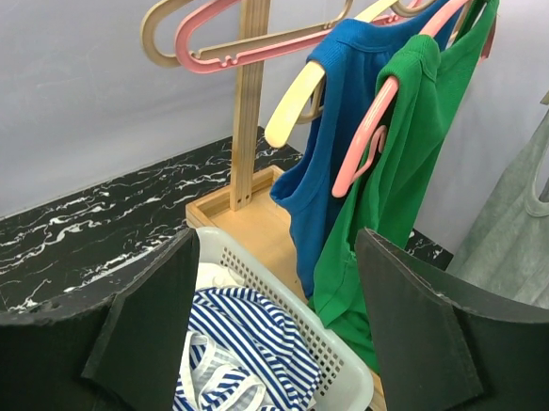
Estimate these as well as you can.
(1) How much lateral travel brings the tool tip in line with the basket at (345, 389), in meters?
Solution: right 0.086 meters
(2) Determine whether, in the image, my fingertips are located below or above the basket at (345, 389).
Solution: above
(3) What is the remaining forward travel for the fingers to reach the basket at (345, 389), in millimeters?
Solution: 23 millimeters
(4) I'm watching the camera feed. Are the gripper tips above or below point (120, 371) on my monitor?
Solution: above
